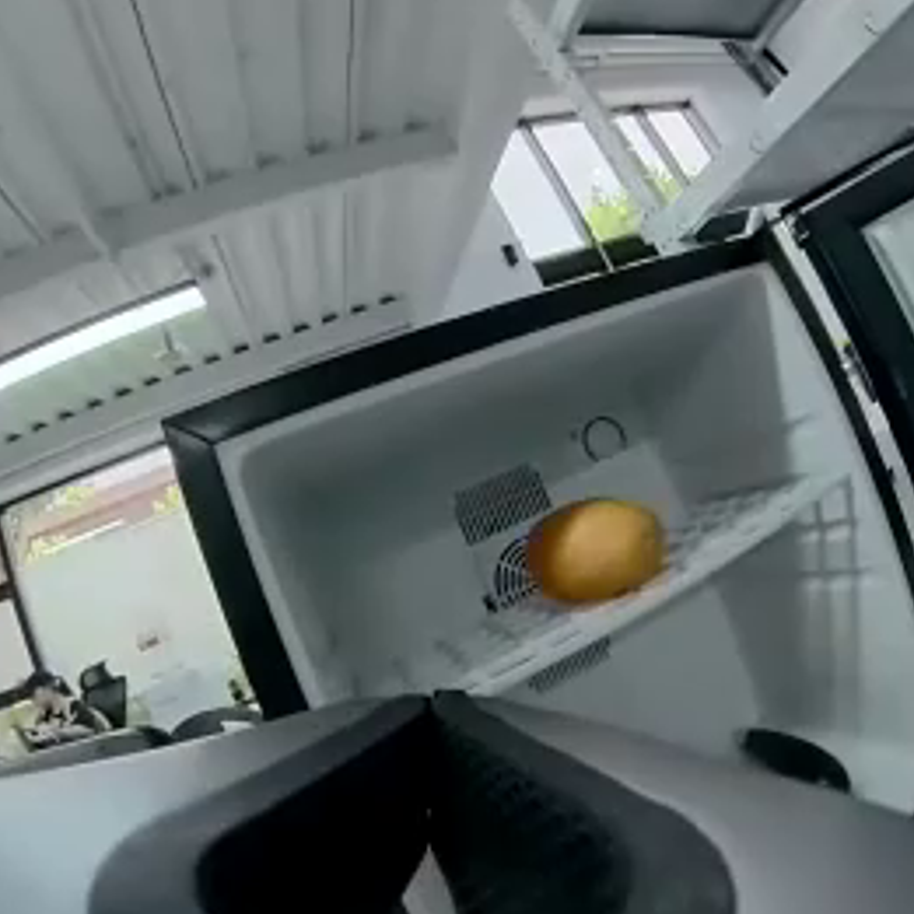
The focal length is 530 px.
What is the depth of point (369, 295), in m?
3.849
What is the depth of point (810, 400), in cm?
32.4
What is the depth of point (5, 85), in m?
1.225
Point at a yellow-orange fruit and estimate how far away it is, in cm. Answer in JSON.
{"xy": [597, 555], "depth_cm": 28.4}
